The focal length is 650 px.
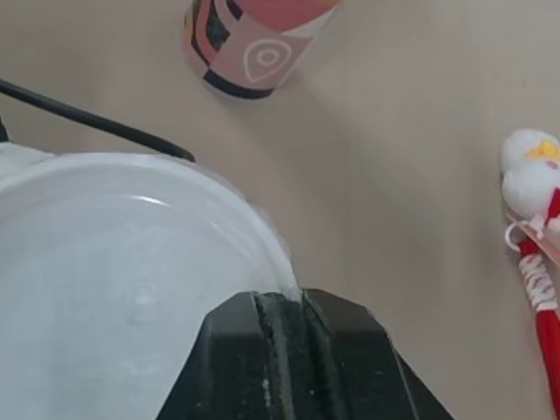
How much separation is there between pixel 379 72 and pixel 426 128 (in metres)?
0.049

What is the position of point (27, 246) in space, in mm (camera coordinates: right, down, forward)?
(-41, 6, 102)

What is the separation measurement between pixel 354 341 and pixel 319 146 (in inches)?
12.49

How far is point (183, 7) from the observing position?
38.7 centimetres

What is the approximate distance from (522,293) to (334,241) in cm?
13.5

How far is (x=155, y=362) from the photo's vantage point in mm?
106

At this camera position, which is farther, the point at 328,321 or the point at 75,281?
the point at 75,281

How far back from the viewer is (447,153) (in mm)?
441

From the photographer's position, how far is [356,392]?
0.066 metres

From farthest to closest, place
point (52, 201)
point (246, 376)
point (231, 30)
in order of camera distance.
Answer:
point (231, 30), point (52, 201), point (246, 376)

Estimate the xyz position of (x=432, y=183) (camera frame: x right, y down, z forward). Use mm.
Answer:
(94, -16, 418)

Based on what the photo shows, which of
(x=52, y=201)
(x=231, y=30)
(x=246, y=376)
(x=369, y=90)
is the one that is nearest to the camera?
(x=246, y=376)

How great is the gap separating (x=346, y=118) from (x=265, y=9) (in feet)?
0.344

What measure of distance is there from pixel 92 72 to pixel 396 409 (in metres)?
0.301

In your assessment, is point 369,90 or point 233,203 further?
point 369,90

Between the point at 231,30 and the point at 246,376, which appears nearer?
the point at 246,376

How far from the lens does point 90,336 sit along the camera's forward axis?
0.104m

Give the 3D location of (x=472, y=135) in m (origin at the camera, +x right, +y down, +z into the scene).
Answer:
(0.131, -0.050, 0.463)

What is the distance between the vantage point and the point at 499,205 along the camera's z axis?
44.1cm

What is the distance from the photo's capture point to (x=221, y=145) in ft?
1.150

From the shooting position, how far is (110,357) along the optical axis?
104 mm

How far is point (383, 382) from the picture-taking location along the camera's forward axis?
6.8cm

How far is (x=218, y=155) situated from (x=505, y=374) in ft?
0.658
